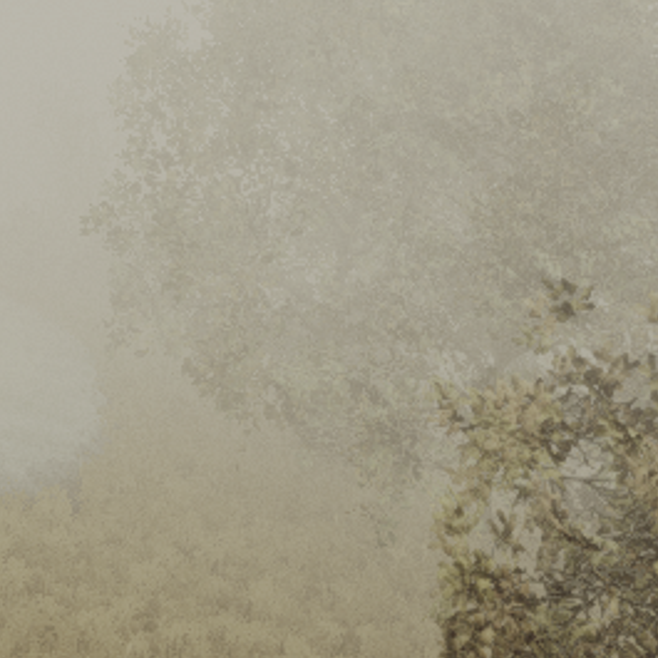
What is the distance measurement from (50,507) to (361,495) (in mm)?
8234

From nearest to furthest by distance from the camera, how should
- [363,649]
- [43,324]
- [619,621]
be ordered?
1. [619,621]
2. [363,649]
3. [43,324]

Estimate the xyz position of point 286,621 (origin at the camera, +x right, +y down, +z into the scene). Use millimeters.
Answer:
(-762, 4134, 12860)

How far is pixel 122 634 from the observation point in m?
11.1

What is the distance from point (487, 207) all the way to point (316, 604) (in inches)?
268

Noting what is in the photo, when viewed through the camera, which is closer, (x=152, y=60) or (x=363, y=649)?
(x=363, y=649)

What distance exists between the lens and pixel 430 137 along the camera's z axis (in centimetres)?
1592

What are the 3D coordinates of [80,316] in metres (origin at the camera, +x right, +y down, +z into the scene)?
(-10.17, -0.50, 31.82)

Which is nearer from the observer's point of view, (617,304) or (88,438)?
(617,304)

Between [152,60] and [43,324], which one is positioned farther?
[43,324]

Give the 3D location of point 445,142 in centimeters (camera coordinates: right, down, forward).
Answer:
(211, -352, 1504)

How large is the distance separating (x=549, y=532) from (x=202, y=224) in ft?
38.6

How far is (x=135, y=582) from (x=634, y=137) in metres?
11.2

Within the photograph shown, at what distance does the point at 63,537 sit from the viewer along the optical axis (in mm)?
12230

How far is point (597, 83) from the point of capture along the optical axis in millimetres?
14335

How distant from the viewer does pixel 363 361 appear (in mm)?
19201

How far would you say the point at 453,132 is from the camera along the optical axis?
1565cm

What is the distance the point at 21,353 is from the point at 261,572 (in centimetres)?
1470

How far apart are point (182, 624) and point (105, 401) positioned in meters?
12.4

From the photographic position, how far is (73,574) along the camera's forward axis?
38.5 ft

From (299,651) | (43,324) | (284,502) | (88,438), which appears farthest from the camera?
(43,324)

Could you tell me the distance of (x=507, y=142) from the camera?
1469cm

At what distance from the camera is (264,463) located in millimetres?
19672
